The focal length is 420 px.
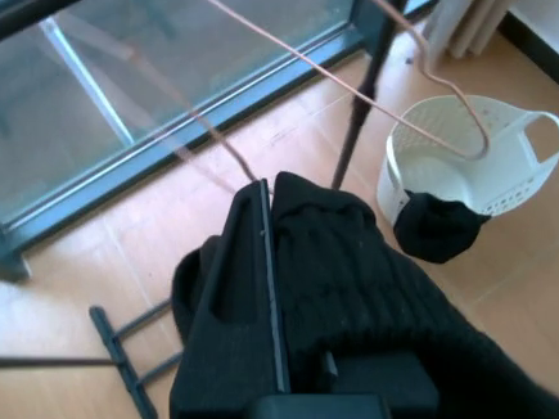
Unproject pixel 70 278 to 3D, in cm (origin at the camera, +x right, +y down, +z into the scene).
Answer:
(-64.1, 21.1, 124.5)

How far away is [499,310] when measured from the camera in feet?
4.310

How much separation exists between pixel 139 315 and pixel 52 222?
0.396 metres

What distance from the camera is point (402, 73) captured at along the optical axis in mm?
1501

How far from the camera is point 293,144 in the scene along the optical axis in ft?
4.599

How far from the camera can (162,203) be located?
132.4 cm

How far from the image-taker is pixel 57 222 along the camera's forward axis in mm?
1248

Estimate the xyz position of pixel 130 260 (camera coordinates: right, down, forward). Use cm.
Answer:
(-46.0, 15.6, 127.3)

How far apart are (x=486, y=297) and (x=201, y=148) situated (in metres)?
1.008

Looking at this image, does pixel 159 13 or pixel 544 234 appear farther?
pixel 544 234

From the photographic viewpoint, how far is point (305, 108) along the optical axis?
4.702 feet

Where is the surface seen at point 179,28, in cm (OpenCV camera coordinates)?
(-24.6, -44.5, 102.4)

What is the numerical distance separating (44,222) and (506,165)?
1374 millimetres

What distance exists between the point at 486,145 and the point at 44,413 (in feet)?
4.841

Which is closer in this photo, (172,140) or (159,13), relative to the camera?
(159,13)

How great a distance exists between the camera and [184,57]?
111.7cm

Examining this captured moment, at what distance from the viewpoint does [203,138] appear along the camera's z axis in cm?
135.4

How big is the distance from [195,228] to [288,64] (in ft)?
2.027

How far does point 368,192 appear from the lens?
1399mm

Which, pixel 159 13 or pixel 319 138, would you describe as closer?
pixel 159 13

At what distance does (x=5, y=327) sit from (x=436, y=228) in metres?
1.265
